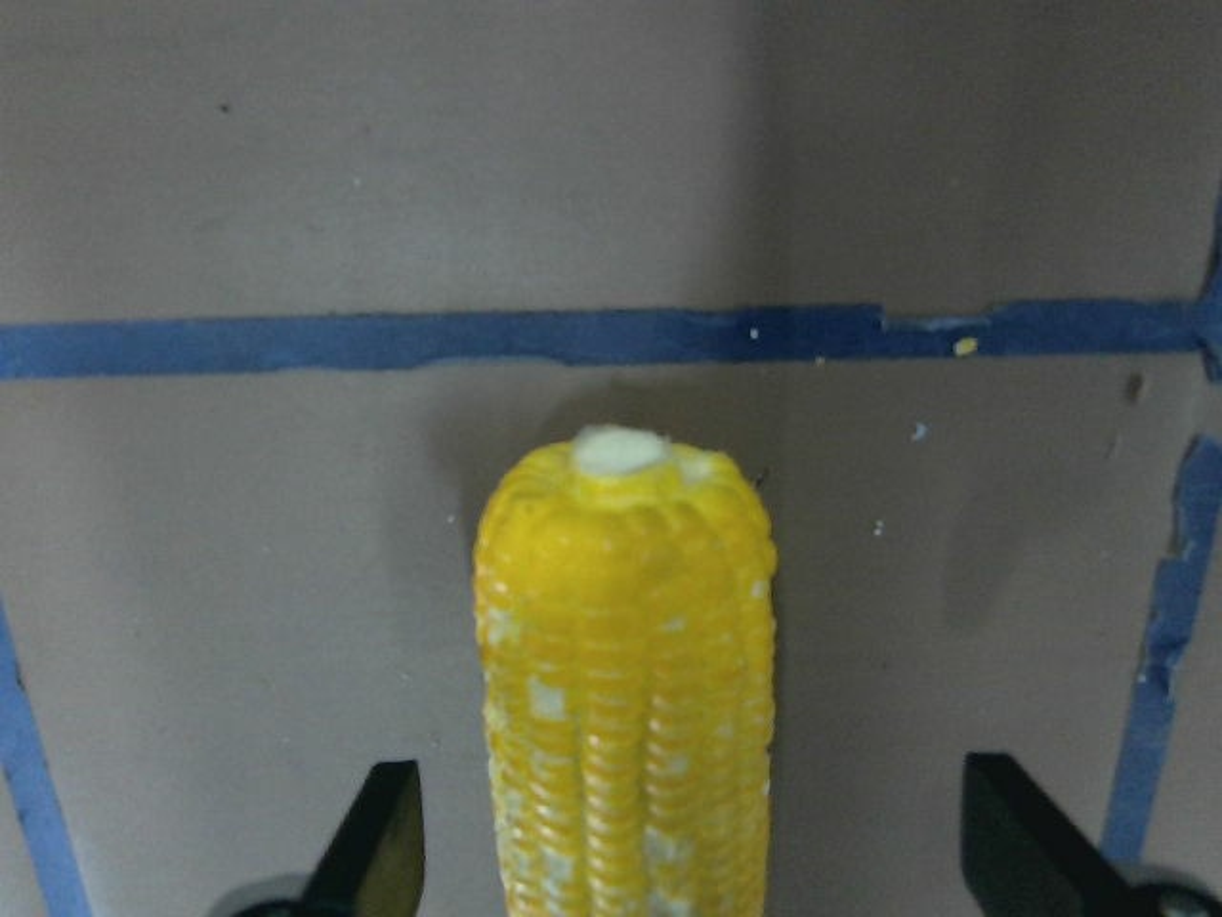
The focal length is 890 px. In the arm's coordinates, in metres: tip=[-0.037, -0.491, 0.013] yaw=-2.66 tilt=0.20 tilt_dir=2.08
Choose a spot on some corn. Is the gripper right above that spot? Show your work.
Corn: at (625, 554)
Going straight down, the gripper lands at: (684, 779)
Gap right in the image ≈ -0.011 m
Gap up in the image ≈ 0.053 m
Image right, in the arm's axes = (cos(yaw), sin(yaw)) = (cos(-2.66), sin(-2.66)) = (-0.886, -0.463)
Image up, in the arm's axes = (-sin(yaw), cos(yaw)) = (0.463, -0.886)
Move = gap right × image right + gap up × image up = -0.011 × (-0.886, -0.463) + 0.053 × (0.463, -0.886) = (0.034, -0.042) m
New position = tip + move = (-0.037, -0.491) + (0.034, -0.042) = (-0.003, -0.533) m
Distance to move = √(0.034² + (-0.042)²) = 0.054 m
Lined up (within 0.02 m)? 0.054 ≥ 0.02, so no
